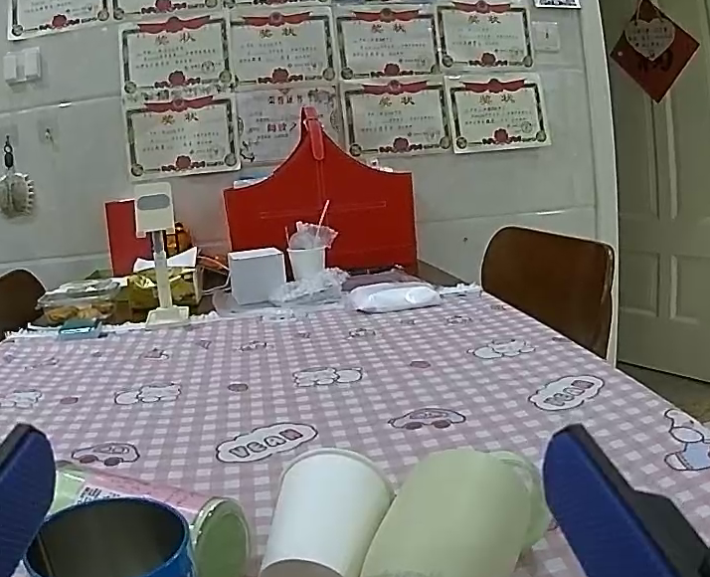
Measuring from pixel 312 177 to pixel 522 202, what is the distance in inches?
24.79

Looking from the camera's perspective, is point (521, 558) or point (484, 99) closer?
point (521, 558)

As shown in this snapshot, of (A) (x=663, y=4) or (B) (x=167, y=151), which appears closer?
(B) (x=167, y=151)

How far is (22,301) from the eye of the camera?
1.149 meters

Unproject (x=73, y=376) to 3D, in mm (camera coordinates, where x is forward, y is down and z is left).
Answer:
(727, 117, 359)

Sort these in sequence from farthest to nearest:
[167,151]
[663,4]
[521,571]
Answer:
[663,4] → [167,151] → [521,571]

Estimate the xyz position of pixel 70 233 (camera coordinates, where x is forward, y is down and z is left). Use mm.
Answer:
(1413, -134, 707)

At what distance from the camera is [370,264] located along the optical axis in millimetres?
1337

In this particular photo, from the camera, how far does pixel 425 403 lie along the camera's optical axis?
0.599 m

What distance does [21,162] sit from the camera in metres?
1.358

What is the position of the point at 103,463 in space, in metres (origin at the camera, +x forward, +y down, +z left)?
(0.496, 0.157, 0.218)

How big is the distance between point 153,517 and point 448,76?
1.467m

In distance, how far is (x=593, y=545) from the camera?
95 millimetres

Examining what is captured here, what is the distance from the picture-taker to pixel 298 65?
1.438 m

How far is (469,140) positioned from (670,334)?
1.434m

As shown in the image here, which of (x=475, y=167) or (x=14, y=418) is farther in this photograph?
(x=475, y=167)

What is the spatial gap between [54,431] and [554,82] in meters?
1.492

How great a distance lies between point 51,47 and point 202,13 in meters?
0.396

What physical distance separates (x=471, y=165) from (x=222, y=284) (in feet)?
2.356

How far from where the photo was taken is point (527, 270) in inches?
44.05

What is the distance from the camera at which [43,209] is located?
1390mm

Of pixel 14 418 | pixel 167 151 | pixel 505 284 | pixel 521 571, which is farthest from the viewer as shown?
pixel 167 151

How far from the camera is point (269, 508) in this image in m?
0.424
